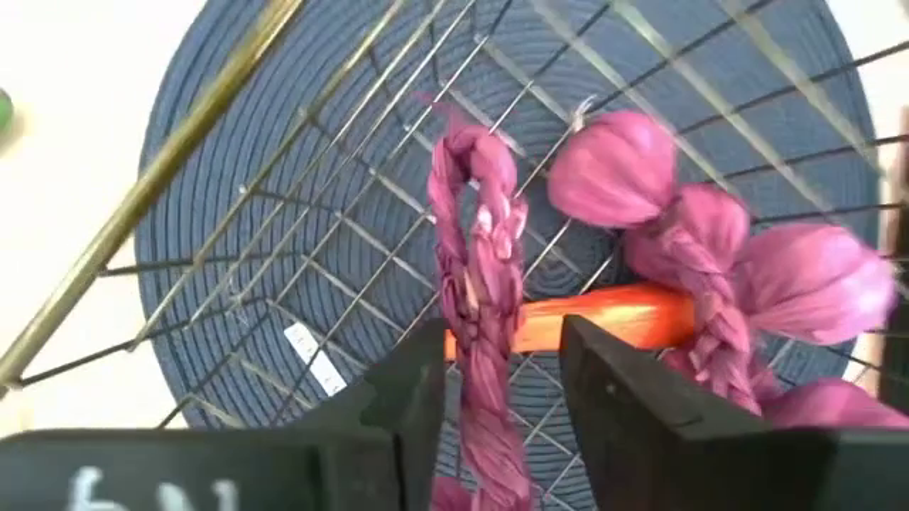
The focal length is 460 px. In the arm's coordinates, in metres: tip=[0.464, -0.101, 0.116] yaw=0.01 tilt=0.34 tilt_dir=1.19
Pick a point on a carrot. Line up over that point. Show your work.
Carrot: pixel (645, 312)
Going straight down, the gripper lands at: (504, 336)
Error right in the picture ≈ 0.085 m
Error up in the picture ≈ -0.011 m, ignoring height (the point only appears above the landing spot because of the viewpoint)
Picture right, in the arm's axes = (cos(yaw), sin(yaw)) = (cos(0.01), sin(0.01)) = (1.000, 0.010)
Picture up, in the arm's axes = (-sin(yaw), cos(yaw)) = (-0.010, 1.000)
Move = error right × picture right + error up × picture up = 0.085 × (1.000, 0.010) + (-0.011) × (-0.010, 1.000) = (0.085, -0.010) m
Target = tip + move = (0.464, -0.101) + (0.085, -0.010) = (0.549, -0.111) m
Length of the move = √(0.085² + (-0.010)²) = 0.086 m
Lined up before moving (within 0.02 m)? 0.086 ≥ 0.02, so no
